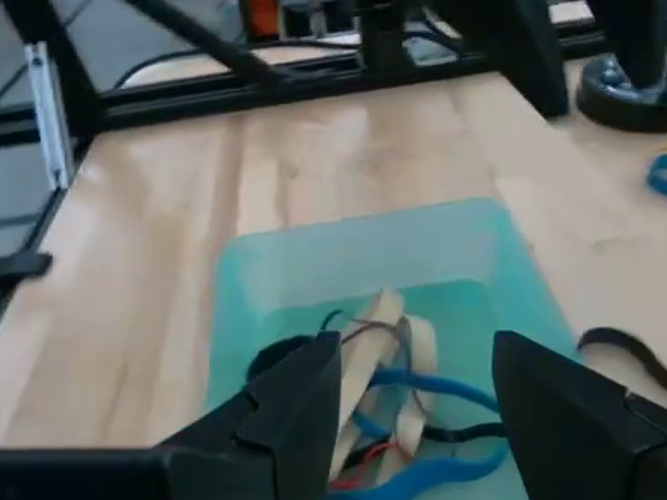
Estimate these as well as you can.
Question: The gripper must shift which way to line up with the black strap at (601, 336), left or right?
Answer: right

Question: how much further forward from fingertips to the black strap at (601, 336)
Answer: 7.1 inches

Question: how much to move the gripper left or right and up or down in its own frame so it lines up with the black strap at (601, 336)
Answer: right: 5.4 inches, down: 3.8 inches

